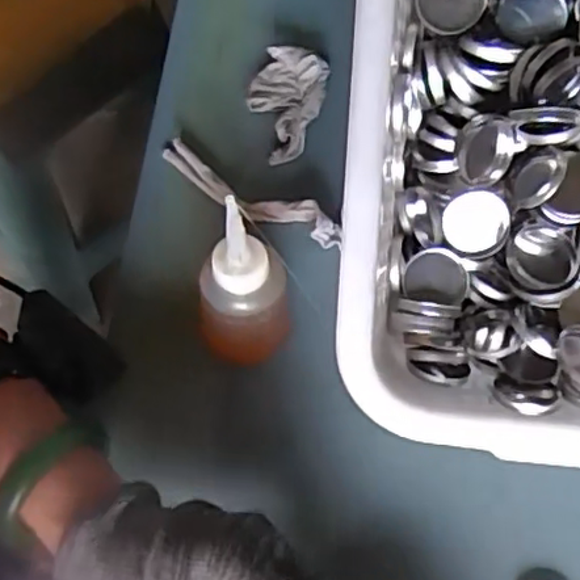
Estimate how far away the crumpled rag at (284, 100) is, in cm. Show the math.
Endpoints: (318, 54), (271, 166)
Actual size ≈ 8.8 cm
Size in the image = √((318 - 271)² + (166 - 54)²) = 121 px
Focal length ≈ 750 px
Distance from the camera = focal length · actual size / size in the image = 750 · 8.8 / 121 = 54.5 cm
